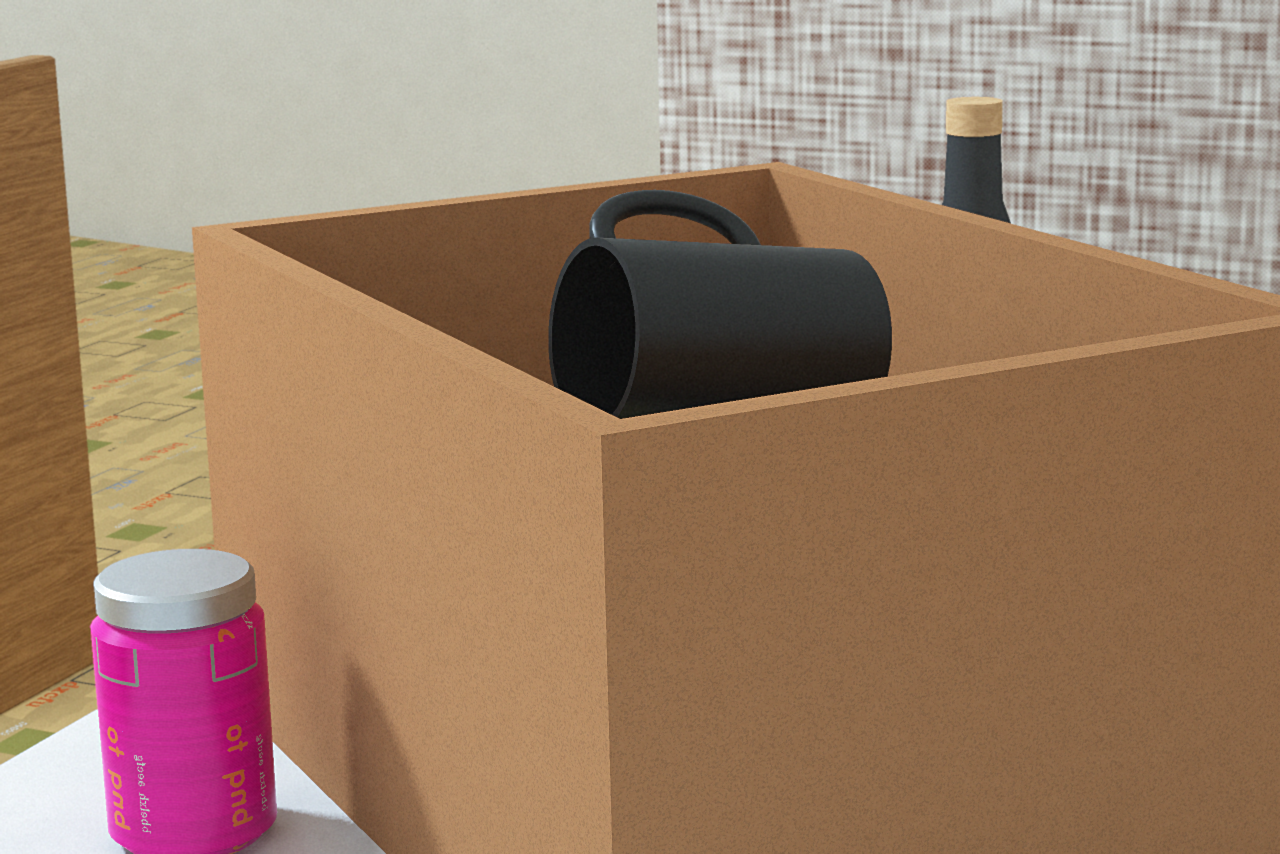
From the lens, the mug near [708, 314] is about 36.7 inches away.
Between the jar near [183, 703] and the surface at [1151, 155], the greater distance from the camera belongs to the surface at [1151, 155].
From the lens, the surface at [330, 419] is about 38.7 inches away.
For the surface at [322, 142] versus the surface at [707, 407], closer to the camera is the surface at [707, 407].
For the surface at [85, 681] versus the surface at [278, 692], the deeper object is the surface at [85, 681].
